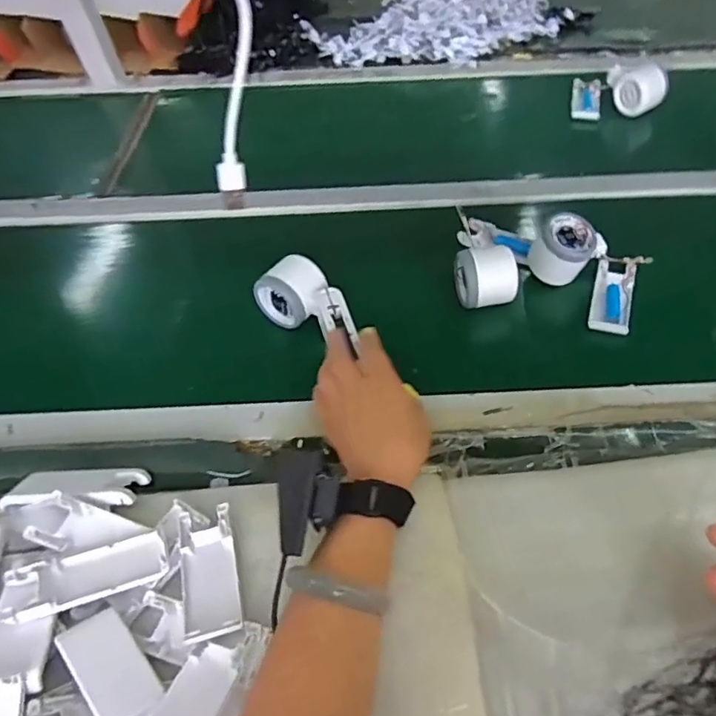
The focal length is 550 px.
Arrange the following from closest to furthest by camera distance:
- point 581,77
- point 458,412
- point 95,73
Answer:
point 458,412 → point 581,77 → point 95,73

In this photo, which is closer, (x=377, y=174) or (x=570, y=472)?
(x=570, y=472)

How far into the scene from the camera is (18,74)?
1.046 metres

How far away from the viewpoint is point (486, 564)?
1.281ft

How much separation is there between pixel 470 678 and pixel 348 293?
432 mm

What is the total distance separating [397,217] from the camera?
2.034 ft

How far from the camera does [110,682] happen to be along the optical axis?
35.0 cm

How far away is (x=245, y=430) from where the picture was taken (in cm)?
50.6

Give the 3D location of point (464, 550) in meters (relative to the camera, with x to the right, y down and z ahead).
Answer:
(0.083, 0.149, 0.397)

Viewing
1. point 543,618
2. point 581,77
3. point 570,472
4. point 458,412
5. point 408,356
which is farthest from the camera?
point 581,77

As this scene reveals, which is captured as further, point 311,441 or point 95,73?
point 95,73

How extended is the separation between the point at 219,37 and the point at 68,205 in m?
0.426

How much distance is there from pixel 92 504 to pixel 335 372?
8.42 inches

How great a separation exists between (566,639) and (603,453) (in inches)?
6.40

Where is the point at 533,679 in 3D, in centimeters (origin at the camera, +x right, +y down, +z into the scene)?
(11.9, 21.7, 33.6)

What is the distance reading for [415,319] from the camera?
0.628 metres

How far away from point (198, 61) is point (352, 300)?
590 mm

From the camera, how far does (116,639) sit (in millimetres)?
372

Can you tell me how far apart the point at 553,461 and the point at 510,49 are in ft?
2.666

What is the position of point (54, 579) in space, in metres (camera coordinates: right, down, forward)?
(-0.209, 0.157, 0.393)

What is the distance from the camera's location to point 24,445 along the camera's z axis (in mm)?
519

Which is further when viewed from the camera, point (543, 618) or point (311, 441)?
point (311, 441)

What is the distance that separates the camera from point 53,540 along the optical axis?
422 mm
